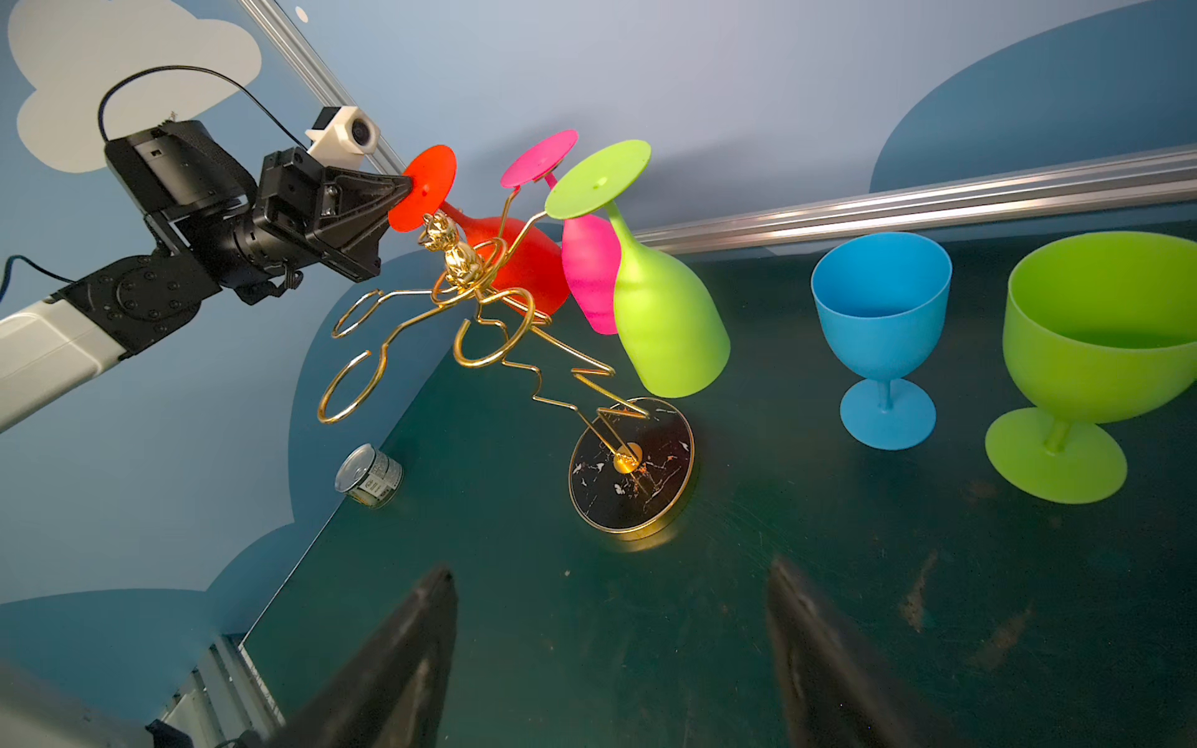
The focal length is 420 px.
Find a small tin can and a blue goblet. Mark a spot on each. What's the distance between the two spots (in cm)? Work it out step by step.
Small tin can: pixel (371, 474), depth ≈ 64.2 cm
Blue goblet: pixel (883, 278), depth ≈ 33.5 cm
Difference across the image ≈ 62.2 cm
Depth difference = 64.2 - 33.5 = 30.7 cm
Total distance = sqrt(difference across the image^2 + depth difference^2) = sqrt(62.2^2 + 30.7^2) = 69.4 cm
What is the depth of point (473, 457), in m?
0.636
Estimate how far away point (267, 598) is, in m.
0.705
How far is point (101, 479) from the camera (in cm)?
56.1
